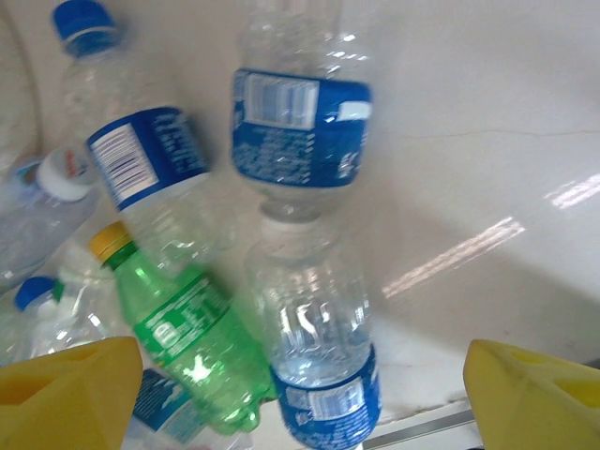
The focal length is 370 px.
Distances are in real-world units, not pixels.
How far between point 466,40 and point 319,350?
167 millimetres

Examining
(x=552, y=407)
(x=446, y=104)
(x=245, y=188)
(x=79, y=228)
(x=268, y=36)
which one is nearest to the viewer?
(x=552, y=407)

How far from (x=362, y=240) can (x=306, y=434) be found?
115 mm

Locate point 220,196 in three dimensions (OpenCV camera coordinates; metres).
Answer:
(-0.046, -0.017, 0.218)

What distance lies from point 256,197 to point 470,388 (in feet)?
0.555

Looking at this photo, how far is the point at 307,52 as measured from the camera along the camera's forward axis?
0.141 m

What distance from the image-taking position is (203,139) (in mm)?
231

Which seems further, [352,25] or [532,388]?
[352,25]

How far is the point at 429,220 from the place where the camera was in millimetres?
206

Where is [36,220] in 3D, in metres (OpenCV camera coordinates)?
(-0.174, -0.003, 0.242)

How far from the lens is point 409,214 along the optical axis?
208 millimetres

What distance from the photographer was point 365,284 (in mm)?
232

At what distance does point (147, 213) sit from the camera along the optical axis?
0.195 m

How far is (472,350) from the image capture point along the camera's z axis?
9.2 centimetres

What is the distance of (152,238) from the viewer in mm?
199

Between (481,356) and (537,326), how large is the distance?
0.506 feet

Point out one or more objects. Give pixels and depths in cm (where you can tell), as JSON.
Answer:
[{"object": "green bottle", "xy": [187, 337], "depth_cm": 22.3}, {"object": "clear blue-labelled bottle", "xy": [319, 347]}]

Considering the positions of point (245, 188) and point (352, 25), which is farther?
point (245, 188)
